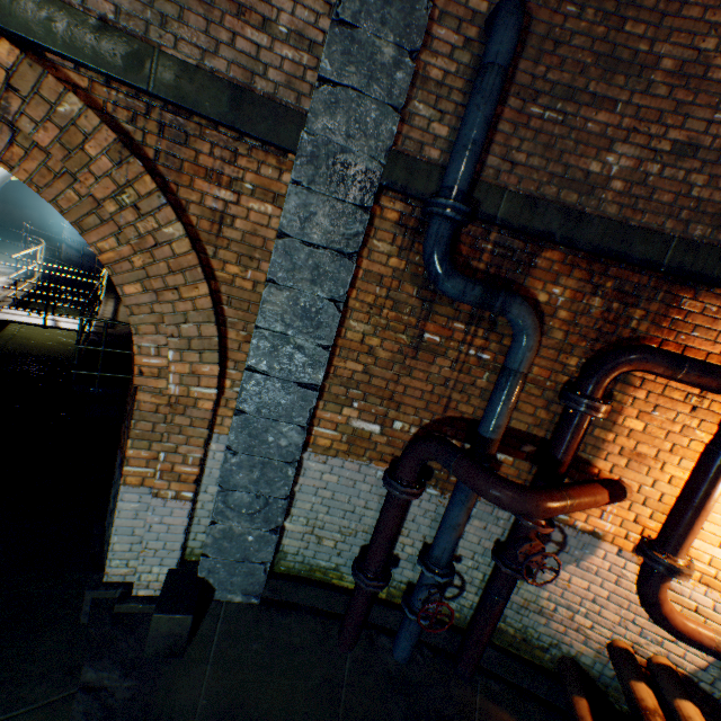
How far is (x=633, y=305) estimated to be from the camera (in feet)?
10.2

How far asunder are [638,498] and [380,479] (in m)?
2.37

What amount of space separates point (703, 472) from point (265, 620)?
4.10 meters

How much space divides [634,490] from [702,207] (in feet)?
8.09

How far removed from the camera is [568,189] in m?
3.06

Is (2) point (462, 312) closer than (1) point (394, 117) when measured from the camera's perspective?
No

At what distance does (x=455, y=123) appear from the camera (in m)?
2.99

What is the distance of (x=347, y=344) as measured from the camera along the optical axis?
335 centimetres

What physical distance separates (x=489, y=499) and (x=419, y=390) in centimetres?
121

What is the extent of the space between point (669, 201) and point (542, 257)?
104 centimetres

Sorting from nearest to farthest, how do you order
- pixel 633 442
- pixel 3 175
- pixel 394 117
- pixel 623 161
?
pixel 394 117
pixel 623 161
pixel 633 442
pixel 3 175

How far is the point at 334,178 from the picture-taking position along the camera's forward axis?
2.81 metres

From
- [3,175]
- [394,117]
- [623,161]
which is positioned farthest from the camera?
[3,175]

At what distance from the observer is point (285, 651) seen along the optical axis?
11.5 ft

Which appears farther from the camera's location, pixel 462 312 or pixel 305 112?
pixel 462 312

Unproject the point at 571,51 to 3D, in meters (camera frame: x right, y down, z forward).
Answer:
(1.68, -2.46, 2.87)

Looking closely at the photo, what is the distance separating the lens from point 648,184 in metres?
2.96

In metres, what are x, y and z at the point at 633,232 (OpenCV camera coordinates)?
(2.23, -1.04, 2.94)

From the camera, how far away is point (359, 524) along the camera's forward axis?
3777mm

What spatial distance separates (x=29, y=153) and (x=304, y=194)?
72.2 inches

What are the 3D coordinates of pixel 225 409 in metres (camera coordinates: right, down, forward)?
(-1.25, 0.45, 3.34)

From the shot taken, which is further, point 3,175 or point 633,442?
point 3,175

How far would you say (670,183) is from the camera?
294 cm
